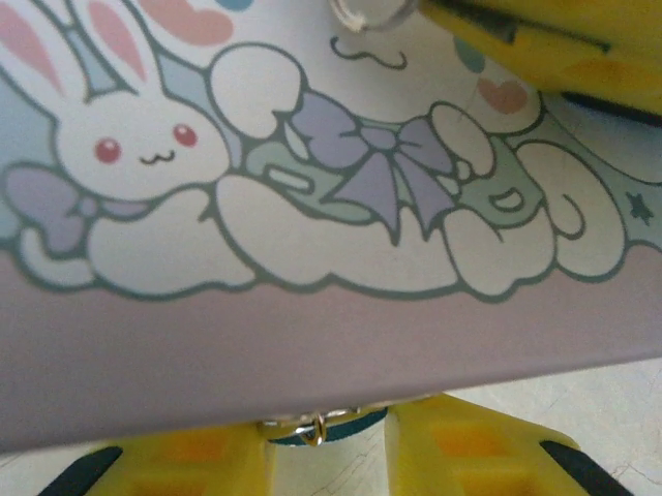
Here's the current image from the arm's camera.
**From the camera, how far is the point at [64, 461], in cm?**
8.4 cm

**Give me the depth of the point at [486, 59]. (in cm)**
5.6 cm

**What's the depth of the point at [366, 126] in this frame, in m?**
0.045 m

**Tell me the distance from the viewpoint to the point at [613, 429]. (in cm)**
14.9 cm

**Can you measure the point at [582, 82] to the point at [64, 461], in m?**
0.115 m

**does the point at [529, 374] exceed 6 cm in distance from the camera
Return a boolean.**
false

